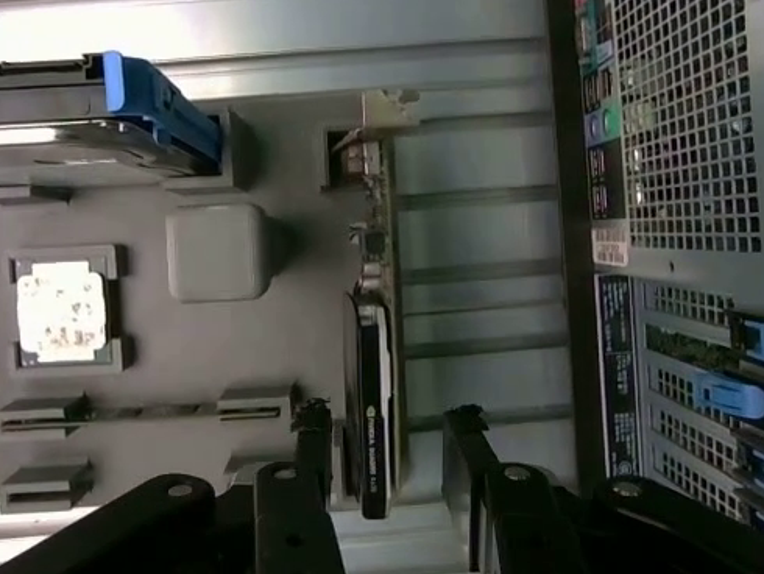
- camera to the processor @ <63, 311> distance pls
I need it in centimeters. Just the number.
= 30.4
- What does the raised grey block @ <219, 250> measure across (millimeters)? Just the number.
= 29
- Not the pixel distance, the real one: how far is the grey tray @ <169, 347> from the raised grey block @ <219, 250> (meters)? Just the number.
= 0.160
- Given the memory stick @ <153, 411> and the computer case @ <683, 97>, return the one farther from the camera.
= memory stick
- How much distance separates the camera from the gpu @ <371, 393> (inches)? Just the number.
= 9.7
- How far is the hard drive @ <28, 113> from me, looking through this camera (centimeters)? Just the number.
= 17.0
